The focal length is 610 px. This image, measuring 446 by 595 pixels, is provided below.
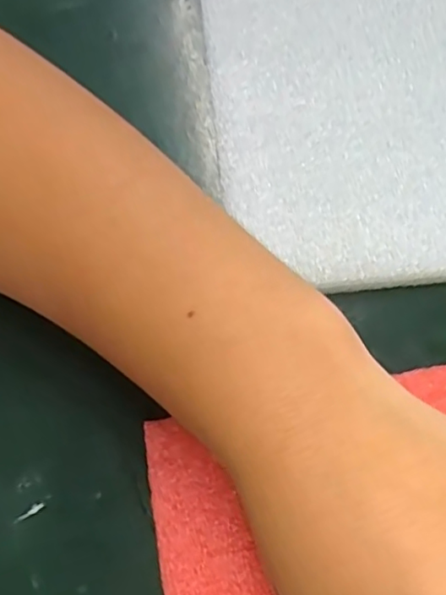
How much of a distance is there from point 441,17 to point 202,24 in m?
0.097

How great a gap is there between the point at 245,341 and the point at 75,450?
8.1cm

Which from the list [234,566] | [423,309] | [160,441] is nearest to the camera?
[234,566]

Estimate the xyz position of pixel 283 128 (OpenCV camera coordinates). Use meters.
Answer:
(0.024, -0.061, 0.241)

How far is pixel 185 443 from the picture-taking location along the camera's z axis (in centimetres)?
18.5

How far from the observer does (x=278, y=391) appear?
0.468 ft

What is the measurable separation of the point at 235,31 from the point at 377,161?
83 mm

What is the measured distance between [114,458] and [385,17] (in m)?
0.204

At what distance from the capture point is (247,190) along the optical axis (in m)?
0.229

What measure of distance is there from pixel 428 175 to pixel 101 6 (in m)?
0.172

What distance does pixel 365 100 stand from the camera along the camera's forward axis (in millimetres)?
244

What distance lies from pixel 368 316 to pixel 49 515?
124mm

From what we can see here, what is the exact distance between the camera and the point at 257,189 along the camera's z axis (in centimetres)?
22.9

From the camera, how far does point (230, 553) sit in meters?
0.167

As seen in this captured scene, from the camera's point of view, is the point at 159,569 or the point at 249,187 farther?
the point at 249,187

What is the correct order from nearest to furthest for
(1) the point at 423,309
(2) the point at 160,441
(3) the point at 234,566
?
(3) the point at 234,566, (2) the point at 160,441, (1) the point at 423,309

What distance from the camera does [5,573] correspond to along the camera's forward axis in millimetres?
178

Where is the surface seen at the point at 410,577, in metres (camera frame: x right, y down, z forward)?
(0.037, 0.056, 0.112)

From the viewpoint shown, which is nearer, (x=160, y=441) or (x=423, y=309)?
(x=160, y=441)

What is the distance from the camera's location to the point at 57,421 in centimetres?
20.0

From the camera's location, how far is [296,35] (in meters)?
0.263

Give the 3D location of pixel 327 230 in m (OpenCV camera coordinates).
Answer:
(0.037, -0.022, 0.218)
